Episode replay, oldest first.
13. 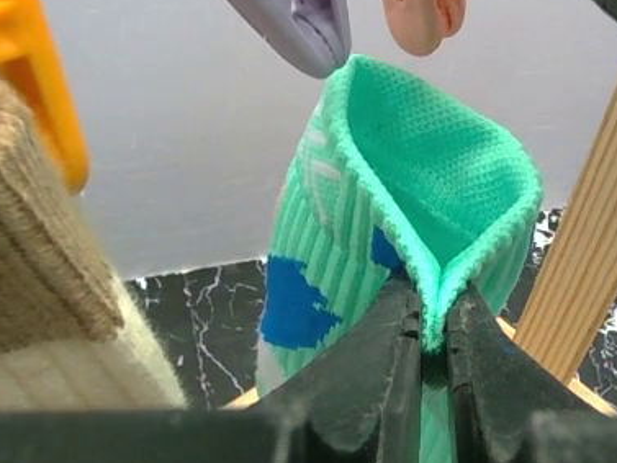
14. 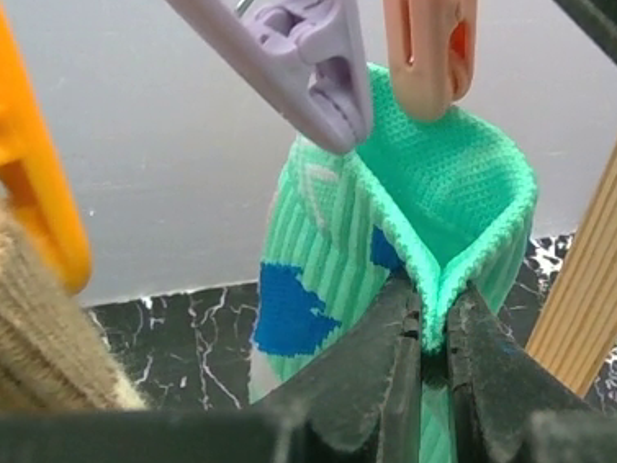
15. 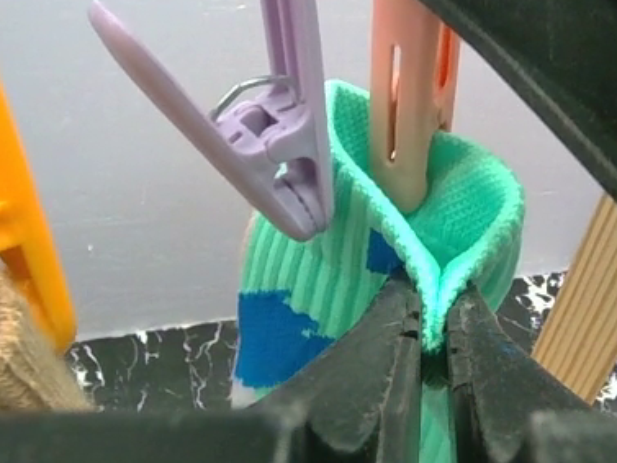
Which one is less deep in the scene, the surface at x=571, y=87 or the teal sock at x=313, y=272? Should be the surface at x=571, y=87.
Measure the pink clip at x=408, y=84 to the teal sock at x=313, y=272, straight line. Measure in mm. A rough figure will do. Approximately 49 millimeters.
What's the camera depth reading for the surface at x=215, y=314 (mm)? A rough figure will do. Looks like 638 millimeters.
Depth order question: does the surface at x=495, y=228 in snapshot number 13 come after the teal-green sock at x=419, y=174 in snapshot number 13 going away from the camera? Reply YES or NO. NO
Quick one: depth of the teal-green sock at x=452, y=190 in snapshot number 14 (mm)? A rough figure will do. 157 millimeters.
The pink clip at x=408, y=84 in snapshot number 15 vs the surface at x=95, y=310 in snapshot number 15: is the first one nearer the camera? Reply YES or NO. YES
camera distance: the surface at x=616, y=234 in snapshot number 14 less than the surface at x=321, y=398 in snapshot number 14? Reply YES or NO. NO
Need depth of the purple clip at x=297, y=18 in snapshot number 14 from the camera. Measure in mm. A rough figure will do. 118 millimeters, roughly.
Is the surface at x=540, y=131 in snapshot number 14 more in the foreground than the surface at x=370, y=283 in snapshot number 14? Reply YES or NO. NO
